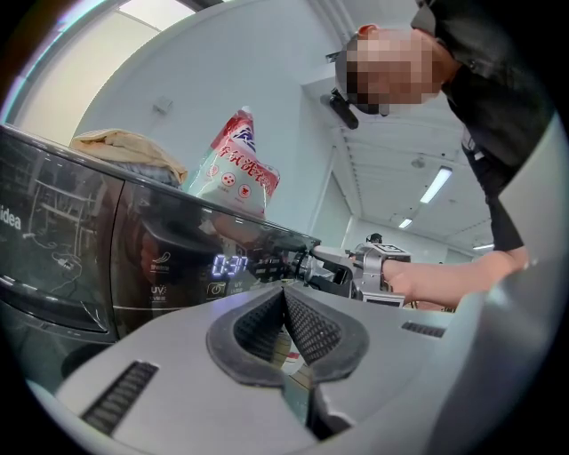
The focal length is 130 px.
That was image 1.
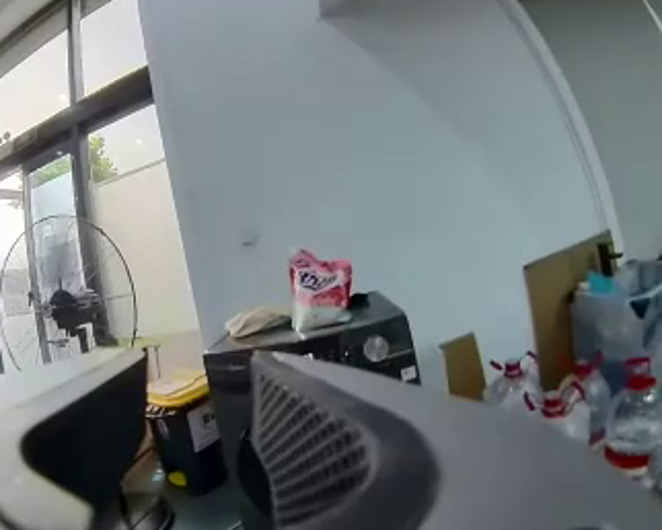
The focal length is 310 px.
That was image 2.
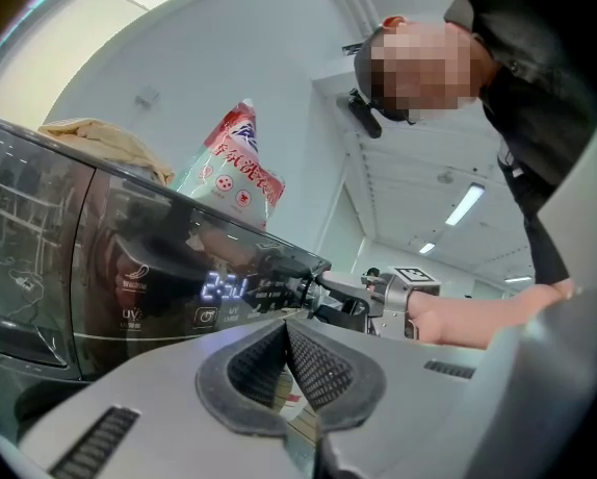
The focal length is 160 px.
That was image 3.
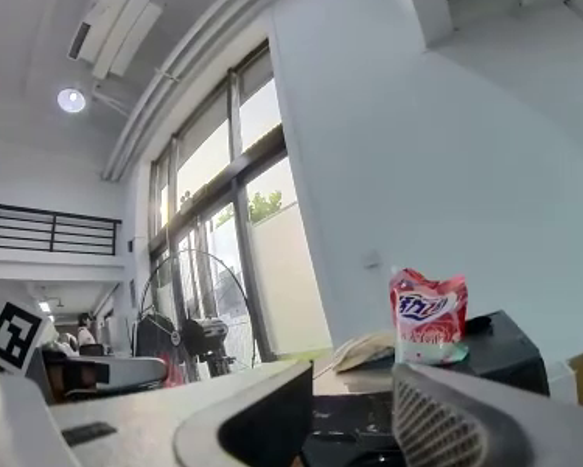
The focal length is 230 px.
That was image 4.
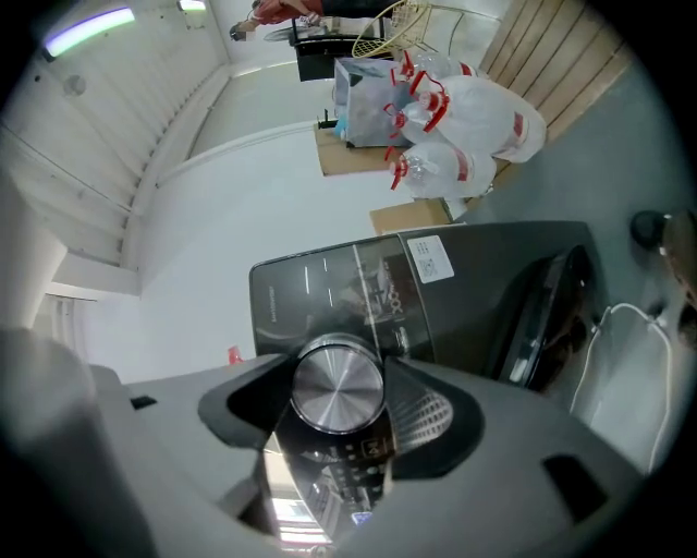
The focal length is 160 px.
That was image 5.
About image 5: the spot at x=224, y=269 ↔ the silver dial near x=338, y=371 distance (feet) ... 3.6
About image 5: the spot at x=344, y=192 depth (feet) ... 3.3
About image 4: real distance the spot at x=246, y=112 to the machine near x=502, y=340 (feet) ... 10.3
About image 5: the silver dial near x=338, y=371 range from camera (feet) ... 0.3
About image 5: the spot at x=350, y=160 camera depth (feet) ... 3.3
